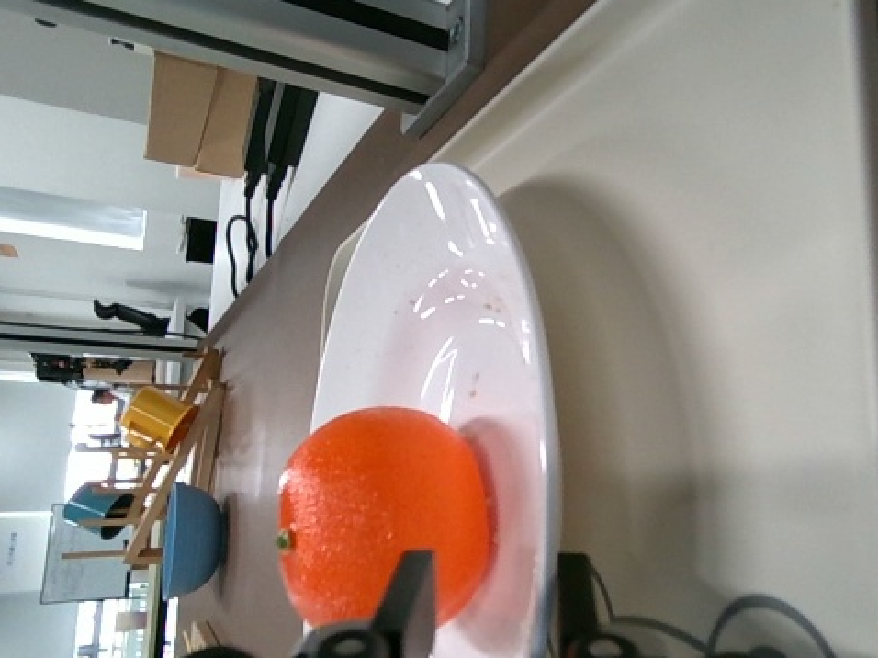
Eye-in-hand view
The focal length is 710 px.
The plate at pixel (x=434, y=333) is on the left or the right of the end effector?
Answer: Left
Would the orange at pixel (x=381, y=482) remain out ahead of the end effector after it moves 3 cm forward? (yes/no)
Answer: Yes
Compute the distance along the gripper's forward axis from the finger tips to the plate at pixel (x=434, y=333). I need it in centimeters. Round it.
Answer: 13 cm
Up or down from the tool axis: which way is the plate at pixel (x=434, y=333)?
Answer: Up
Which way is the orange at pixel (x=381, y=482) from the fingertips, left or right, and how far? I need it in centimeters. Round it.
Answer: Left by 4 cm
